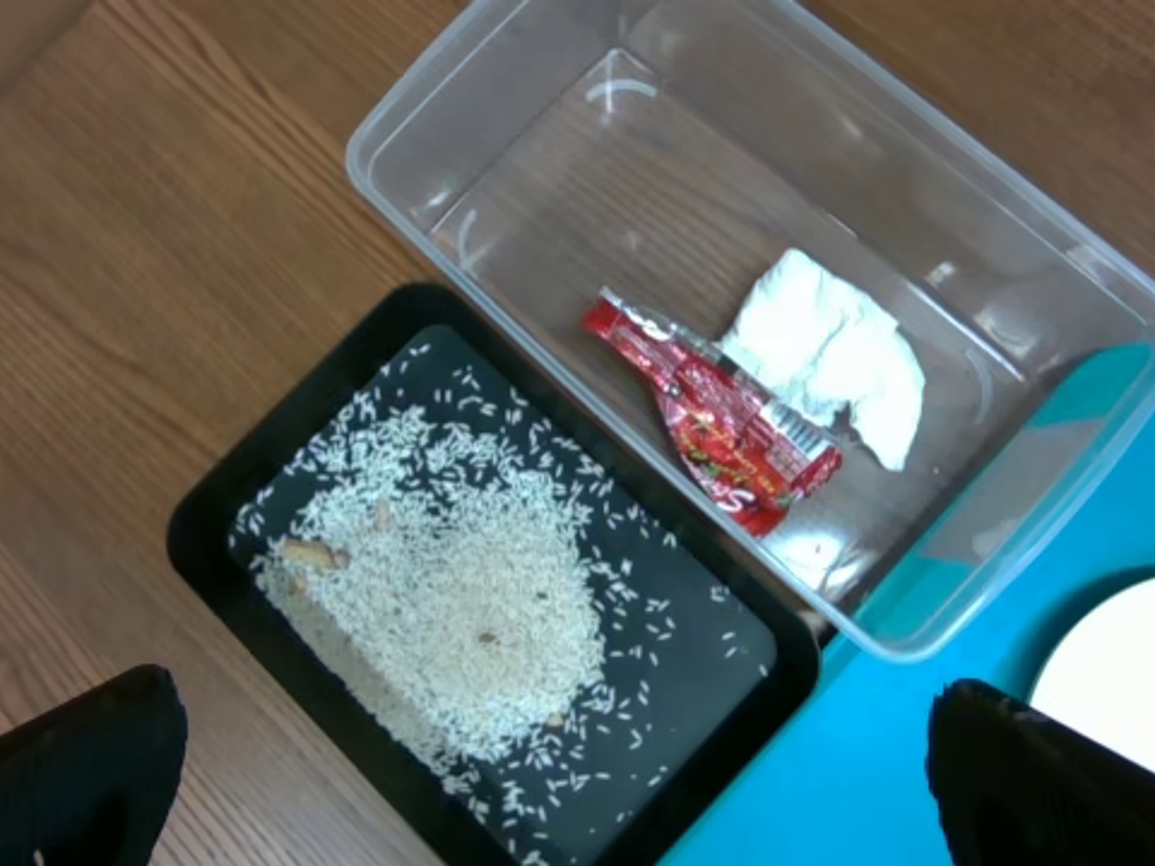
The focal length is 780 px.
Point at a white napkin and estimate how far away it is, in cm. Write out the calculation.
Location: (812, 340)
Edges: (749, 297), (920, 410)
Span in the image = √((920 - 749)² + (410 - 297)²) = 205 px
Real span ≈ 9.8 cm
Distance from the camera = focal length · real span / span in the image = 780 · 9.8 / 205 = 37.3 cm
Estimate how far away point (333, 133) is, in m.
0.447
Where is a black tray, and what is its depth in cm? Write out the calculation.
Location: (208, 554)
Edges: (286, 400), (697, 812)
Span in the image = √((697 - 286)² + (812 - 400)²) = 582 px
Real span ≈ 28.5 cm
Distance from the camera = focal length · real span / span in the image = 780 · 28.5 / 582 = 38.2 cm
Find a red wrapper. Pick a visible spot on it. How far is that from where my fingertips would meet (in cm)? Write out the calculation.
Where the fingertips would meet: pixel (553, 713), depth ≈ 9.5 cm
Red wrapper: pixel (759, 455), depth ≈ 36.3 cm
Forward = object depth - fingertip depth = 36.3 - 9.5 = 26.8 cm
Right of the fingertips ≈ 9.2 cm
Down from the fingertips ≈ -2.5 cm
Straight-line distance = √(forward² + right² + down²) = √(26.8² + 9.2² + (-2.5)²) = 28.4 cm
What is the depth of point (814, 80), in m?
0.347
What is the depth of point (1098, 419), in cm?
31.1
